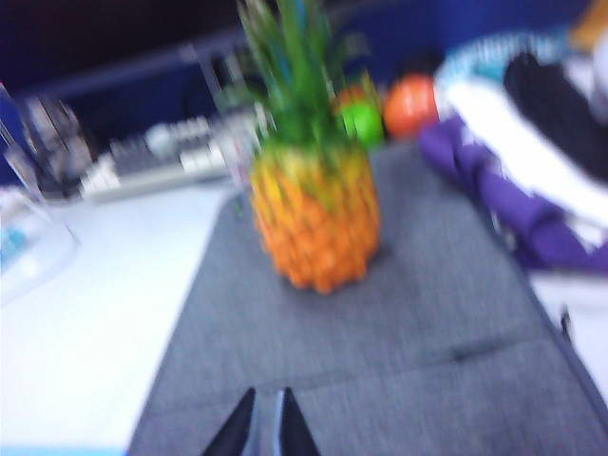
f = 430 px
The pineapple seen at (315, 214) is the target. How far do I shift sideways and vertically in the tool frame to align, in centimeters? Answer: right: 0.9 centimeters / down: 7.1 centimeters
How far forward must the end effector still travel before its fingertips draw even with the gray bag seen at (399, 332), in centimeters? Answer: approximately 15.4 centimeters
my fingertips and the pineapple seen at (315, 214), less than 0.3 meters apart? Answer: yep
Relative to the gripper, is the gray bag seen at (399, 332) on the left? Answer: nope
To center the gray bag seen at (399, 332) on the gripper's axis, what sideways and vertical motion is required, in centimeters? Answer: right: 6.8 centimeters / down: 13.6 centimeters
